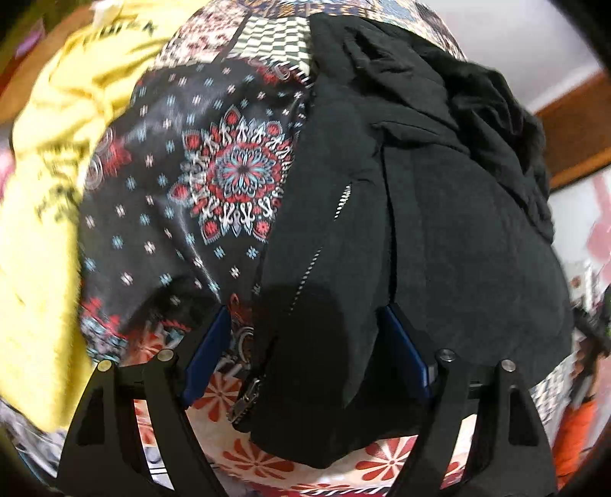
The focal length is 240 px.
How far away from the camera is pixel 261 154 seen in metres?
0.170

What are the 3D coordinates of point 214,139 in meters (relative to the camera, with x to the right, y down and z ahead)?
(-0.068, -0.079, 0.153)

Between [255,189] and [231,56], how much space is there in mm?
146

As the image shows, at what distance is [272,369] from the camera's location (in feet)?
0.341

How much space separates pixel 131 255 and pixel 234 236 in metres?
0.073

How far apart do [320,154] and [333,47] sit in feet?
0.495

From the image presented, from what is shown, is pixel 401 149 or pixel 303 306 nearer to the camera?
pixel 303 306

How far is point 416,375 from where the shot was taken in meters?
0.069

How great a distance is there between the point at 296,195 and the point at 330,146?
3.9 centimetres

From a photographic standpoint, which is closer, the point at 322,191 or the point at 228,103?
the point at 322,191

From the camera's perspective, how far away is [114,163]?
0.108m

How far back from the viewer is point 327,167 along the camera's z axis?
5.09 inches

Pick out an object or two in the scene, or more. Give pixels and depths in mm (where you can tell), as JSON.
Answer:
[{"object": "black zippered fabric jacket", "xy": [438, 213], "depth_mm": 128}, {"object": "yellow printed garment", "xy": [50, 190]}]

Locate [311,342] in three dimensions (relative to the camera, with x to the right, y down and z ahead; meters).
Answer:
(0.003, 0.046, 0.106)

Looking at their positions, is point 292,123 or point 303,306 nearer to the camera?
point 303,306

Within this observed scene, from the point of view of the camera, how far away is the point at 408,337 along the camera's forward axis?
0.272 feet

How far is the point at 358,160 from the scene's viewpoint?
0.132m

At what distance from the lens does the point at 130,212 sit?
4.57 inches
